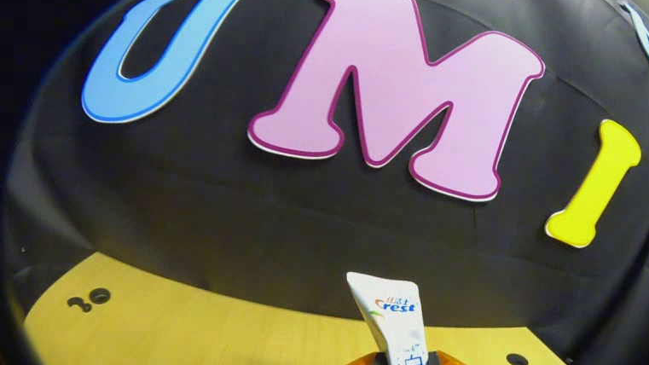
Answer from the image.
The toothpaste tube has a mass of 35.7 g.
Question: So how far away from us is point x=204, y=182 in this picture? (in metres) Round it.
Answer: 0.36

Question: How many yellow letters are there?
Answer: There is one yellow letter.

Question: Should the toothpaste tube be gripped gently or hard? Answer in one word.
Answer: Gently

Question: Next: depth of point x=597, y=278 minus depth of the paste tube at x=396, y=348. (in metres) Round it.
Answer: 0.28

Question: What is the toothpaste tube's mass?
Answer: 35.7 g

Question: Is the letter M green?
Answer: No, it's pink.

